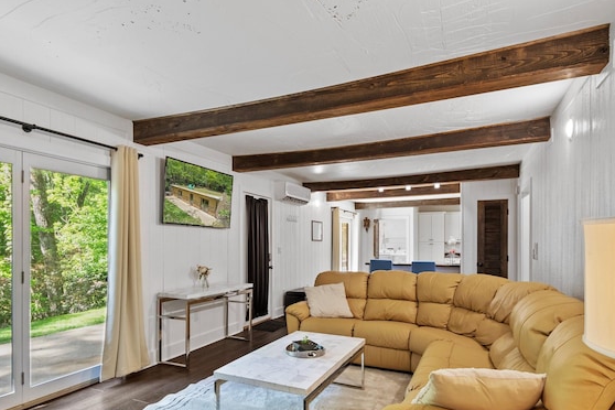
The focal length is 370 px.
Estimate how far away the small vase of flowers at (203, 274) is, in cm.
448.8
